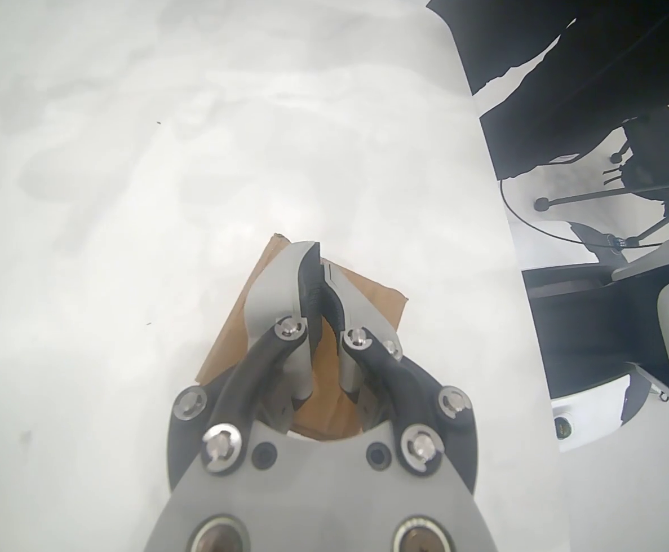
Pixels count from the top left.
Question: Report the depth value at the spot at pixel [219, 140].
Answer: approx. 0.23 m

Question: In this picture, how far from the camera is the spot at pixel [84, 438]?
Answer: approx. 0.16 m

Question: Would you say the spot at pixel [451, 301] is behind the spot at pixel [366, 456], depth-wise, from the camera's view? (yes/no)
Answer: yes

Question: Roughly how far is the spot at pixel [577, 95] from the spot at pixel [91, 500] in the actual scene?
Answer: approx. 0.77 m

Question: Figure out whether the spot at pixel [87, 54] or the spot at pixel [91, 500] is nearer the camera.
Answer: the spot at pixel [91, 500]

